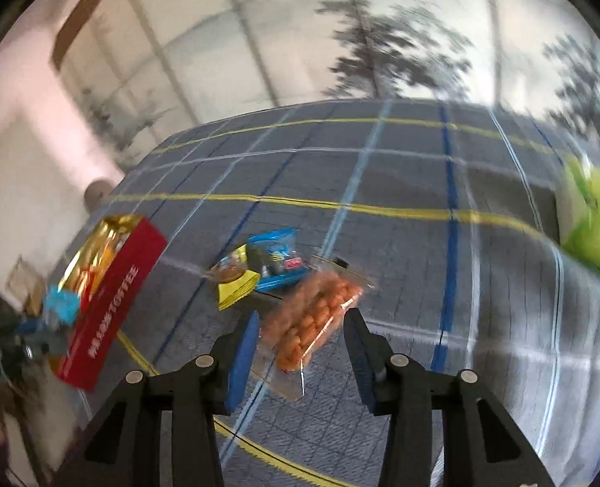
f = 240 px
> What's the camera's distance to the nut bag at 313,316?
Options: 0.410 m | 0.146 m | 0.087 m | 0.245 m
0.146 m
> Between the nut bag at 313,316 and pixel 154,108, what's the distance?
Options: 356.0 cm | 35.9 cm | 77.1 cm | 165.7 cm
165.7 cm
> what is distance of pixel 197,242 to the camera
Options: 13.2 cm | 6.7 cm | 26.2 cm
26.2 cm
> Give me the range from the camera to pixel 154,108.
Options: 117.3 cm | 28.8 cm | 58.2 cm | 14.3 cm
117.3 cm
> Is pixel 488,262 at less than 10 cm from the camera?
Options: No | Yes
No
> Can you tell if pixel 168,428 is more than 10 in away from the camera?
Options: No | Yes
No
